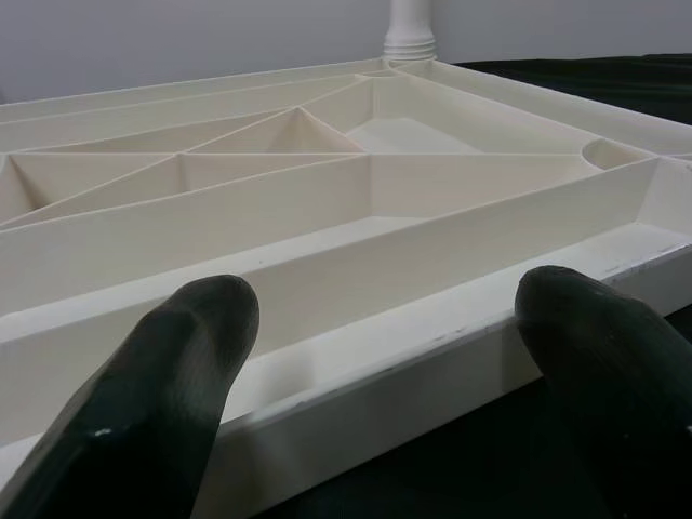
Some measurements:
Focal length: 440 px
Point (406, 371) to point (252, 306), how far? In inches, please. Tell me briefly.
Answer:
About 1.5 in, straight-line.
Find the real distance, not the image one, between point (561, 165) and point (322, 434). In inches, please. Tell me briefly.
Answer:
They're about 6.1 in apart.
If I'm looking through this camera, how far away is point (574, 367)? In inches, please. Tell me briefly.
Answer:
I'd say 3.0 in.
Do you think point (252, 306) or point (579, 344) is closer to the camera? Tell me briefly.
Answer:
Point (579, 344) is closest.
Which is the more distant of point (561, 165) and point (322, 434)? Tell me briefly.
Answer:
The farther one is point (561, 165).
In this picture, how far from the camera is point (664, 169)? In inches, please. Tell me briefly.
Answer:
Depth: 6.9 in.
